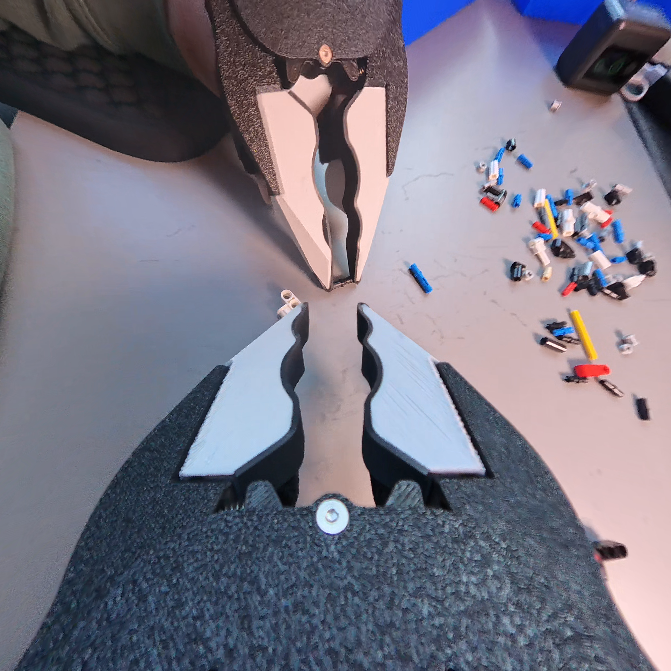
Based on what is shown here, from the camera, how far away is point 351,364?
0.587ft

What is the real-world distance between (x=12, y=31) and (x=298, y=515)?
1.113 feet

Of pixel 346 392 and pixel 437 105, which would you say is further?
pixel 437 105

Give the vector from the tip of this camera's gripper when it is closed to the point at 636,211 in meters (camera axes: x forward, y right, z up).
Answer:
(0.130, 0.301, 0.109)

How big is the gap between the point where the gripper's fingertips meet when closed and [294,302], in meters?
0.037

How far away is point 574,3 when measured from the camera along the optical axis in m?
0.357

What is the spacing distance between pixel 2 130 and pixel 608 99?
578 mm

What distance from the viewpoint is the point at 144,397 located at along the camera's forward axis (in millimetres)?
151

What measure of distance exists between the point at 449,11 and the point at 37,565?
560mm

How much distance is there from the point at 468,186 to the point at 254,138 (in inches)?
7.83

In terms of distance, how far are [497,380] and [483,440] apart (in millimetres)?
146

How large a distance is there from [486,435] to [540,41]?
52.6 centimetres

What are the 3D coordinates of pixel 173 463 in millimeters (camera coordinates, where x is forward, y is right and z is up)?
(64, -37, -29)

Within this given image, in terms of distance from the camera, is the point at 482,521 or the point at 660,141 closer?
the point at 482,521

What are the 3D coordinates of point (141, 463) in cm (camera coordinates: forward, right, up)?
(6.4, -4.4, -2.9)

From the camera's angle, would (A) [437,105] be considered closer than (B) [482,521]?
No

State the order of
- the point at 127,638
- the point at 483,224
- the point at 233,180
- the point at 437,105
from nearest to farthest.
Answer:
1. the point at 127,638
2. the point at 233,180
3. the point at 483,224
4. the point at 437,105

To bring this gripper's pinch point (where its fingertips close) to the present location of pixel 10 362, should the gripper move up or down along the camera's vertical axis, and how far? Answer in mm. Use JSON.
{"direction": "down", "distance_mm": 28}

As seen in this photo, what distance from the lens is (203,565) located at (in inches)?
1.80

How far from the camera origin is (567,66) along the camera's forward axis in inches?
12.66

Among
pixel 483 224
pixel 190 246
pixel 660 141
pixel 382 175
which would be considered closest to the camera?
pixel 382 175

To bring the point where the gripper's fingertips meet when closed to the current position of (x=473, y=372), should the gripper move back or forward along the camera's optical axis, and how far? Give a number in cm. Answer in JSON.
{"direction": "forward", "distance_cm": 4.1}

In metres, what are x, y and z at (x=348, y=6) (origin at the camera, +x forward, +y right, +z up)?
(0.122, 0.006, 0.143)

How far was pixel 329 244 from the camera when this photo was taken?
168mm

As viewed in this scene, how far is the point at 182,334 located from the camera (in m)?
0.165

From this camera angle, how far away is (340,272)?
0.197m

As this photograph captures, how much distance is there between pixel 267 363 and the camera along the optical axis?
0.311ft
